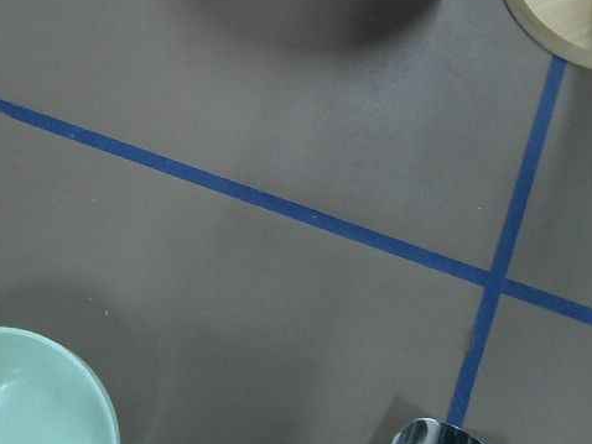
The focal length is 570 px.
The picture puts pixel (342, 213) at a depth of 371 mm.
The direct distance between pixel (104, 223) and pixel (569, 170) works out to 303 mm.
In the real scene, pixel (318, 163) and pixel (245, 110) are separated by 61 mm, point to point.
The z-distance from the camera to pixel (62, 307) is 360 mm.
